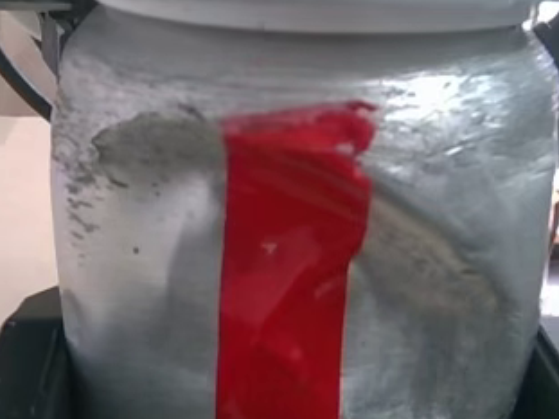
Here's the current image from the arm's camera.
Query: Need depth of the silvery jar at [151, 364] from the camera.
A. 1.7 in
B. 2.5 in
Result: B
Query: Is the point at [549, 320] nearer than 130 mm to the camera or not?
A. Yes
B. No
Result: A
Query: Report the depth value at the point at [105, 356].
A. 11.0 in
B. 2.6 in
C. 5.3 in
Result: B
